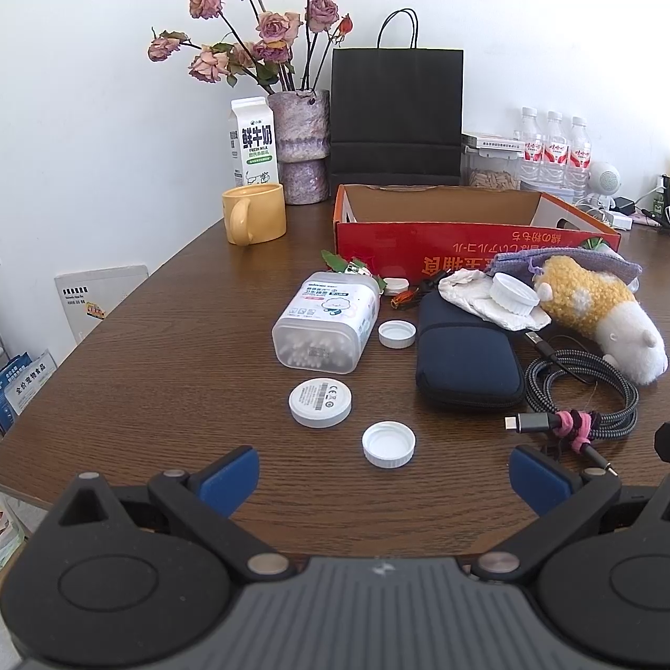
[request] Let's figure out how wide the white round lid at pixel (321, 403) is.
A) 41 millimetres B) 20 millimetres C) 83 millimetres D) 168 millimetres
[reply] A)
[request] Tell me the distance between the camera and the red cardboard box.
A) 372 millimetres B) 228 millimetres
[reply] A)
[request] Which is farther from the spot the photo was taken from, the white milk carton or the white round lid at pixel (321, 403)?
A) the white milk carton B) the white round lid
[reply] A)
